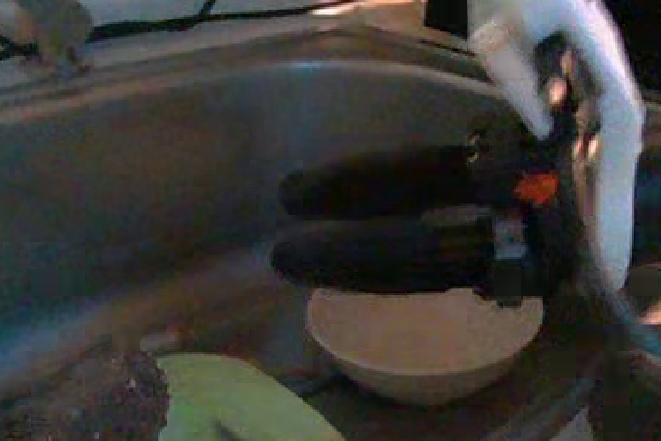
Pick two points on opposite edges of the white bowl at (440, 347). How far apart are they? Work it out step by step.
Physical span ≈ 12.8 cm
Endpoints: (322, 347), (523, 347)
Span in the image = 523 − 322 = 201 px
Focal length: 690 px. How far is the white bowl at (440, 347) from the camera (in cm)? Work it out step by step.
Depth = focal length × physical span ÷ span in the image = 690 × 12.8 ÷ 201 = 43.9 cm
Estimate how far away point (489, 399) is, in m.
0.460
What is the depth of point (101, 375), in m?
0.087
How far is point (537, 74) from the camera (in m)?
0.177
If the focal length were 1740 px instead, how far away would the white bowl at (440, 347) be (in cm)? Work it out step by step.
Depth = focal length × physical span ÷ span in the image = 1740 × 12.8 ÷ 201 = 110.8 cm
